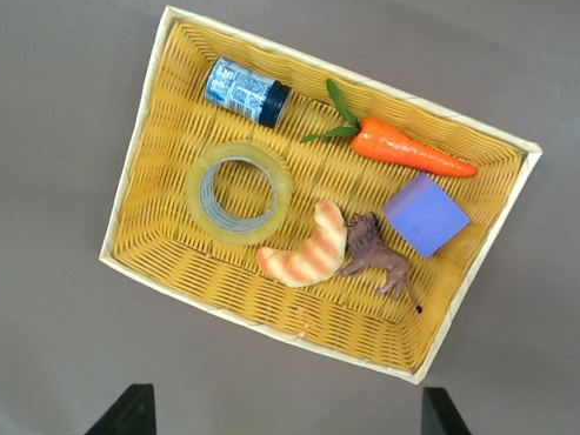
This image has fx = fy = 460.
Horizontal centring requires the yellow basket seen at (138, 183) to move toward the right.
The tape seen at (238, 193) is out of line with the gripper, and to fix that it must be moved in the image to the right.
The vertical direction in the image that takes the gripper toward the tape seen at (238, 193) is up.
